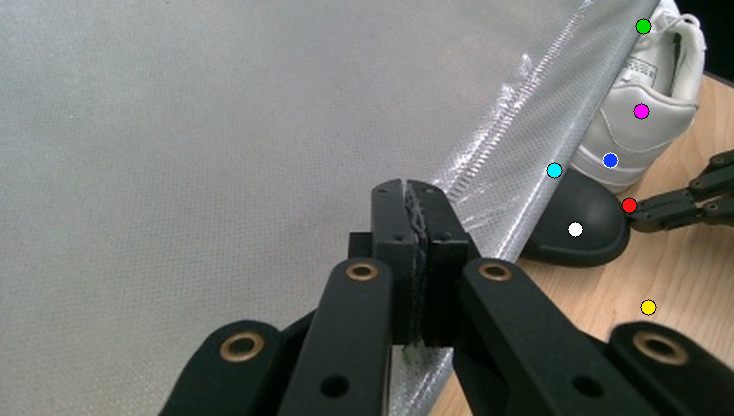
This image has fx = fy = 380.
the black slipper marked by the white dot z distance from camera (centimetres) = 28.4
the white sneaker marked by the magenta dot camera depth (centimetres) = 27.4
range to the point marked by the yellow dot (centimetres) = 30.3
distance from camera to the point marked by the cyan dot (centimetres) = 12.3
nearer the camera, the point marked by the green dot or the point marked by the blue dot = point marked by the green dot
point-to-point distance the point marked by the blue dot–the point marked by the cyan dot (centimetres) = 23.5
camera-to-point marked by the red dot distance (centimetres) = 34.5
